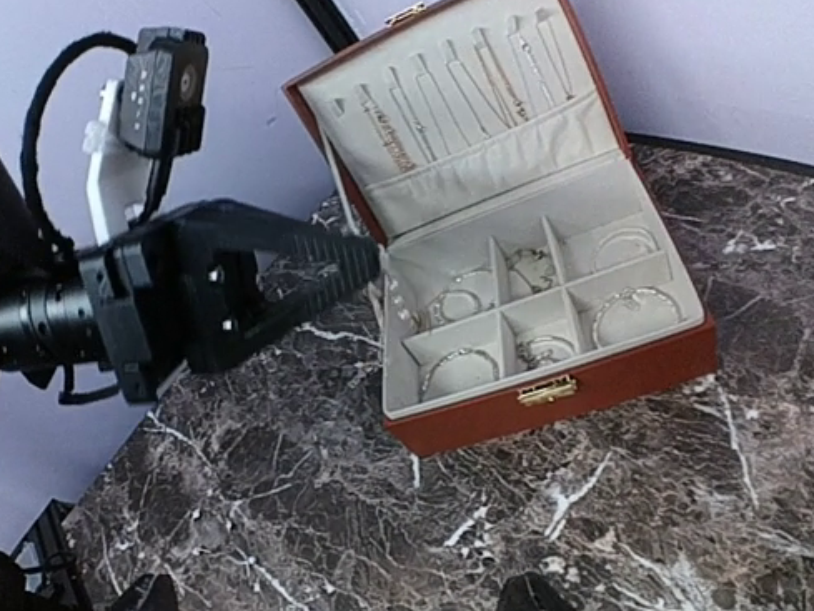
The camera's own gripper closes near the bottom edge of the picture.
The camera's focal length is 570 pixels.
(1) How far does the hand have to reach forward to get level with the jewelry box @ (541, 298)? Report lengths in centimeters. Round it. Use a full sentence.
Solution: The fingertips would draw even with the jewelry box @ (541, 298) after a forward move of 31 cm.
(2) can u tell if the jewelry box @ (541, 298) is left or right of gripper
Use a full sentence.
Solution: Relative to the gripper, the jewelry box @ (541, 298) is on the right.
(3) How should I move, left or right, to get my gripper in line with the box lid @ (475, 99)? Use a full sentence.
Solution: The box lid @ (475, 99) lies to the gripper's right.
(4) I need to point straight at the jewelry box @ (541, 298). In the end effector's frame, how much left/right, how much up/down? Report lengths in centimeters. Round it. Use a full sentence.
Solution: To line the gripper up with the jewelry box @ (541, 298) in its own frame, it should move 15 cm right and 8 cm down.
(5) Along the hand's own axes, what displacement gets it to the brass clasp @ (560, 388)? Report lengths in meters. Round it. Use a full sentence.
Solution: Using the gripper's own axes, the move from the fingertips to the brass clasp @ (560, 388) is 0.14 m right, 0.10 m down and 0.22 m forward.
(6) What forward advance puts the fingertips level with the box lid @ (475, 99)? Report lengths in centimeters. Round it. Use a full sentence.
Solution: In the gripper's forward direction, the gap from the tips to the box lid @ (475, 99) measures 39 cm.
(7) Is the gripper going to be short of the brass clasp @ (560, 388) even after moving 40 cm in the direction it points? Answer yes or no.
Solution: no
